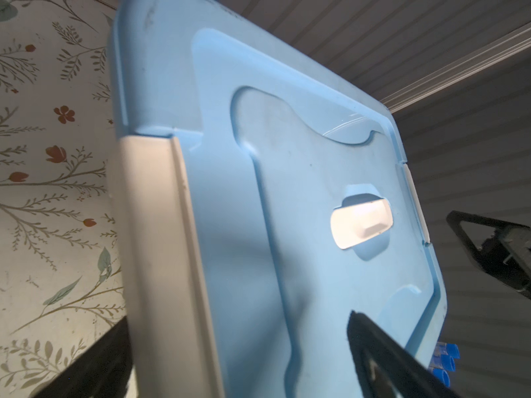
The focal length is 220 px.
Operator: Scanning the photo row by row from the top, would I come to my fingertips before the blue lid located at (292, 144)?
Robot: No.
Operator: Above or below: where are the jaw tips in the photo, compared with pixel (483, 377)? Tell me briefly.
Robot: In the photo, the jaw tips are above pixel (483, 377).
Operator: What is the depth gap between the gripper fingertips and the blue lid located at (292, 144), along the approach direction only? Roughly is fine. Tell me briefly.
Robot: 7 cm from the fingertips.
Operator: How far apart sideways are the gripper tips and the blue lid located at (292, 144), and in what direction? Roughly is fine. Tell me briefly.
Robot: Should be 3 cm to the right.
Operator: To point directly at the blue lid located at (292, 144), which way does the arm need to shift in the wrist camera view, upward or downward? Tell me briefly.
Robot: Head up to aim at the blue lid located at (292, 144).
